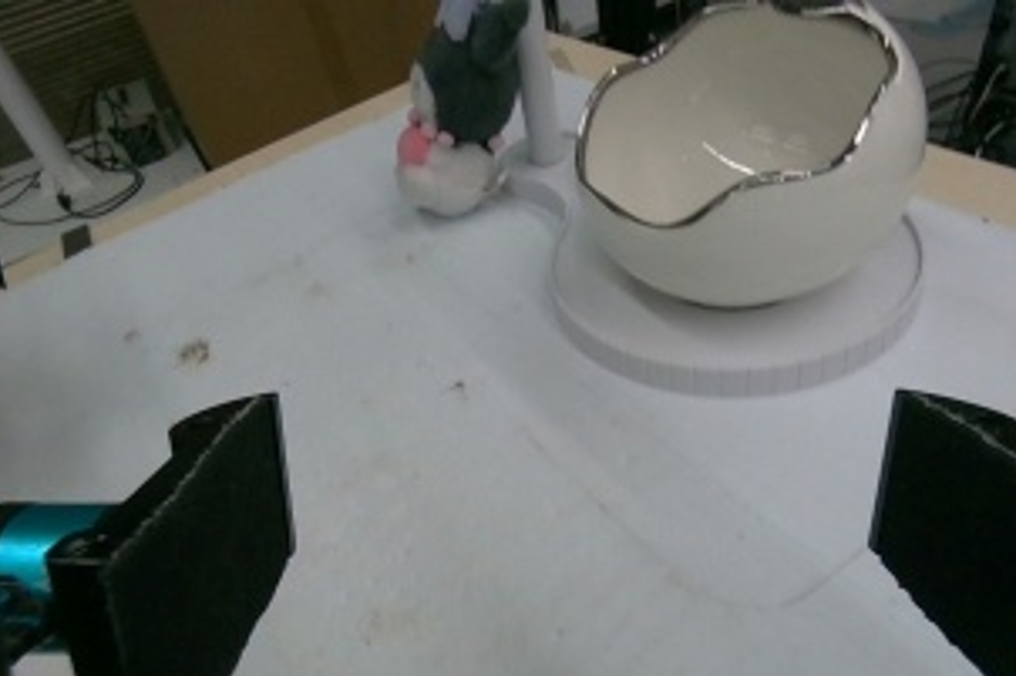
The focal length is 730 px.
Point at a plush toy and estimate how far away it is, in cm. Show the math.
Location: (465, 62)
Edges: (410, 93), (509, 112)
Size in the image = √((509 - 410)² + (112 - 93)²) = 101 px
True size ≈ 5.4 cm
Depth = focal length × true size / size in the image = 730 × 5.4 / 101 = 39.0 cm
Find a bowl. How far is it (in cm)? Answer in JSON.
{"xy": [748, 149], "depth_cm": 33.4}
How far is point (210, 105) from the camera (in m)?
1.771
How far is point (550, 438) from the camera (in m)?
0.295
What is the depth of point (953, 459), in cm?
8.6
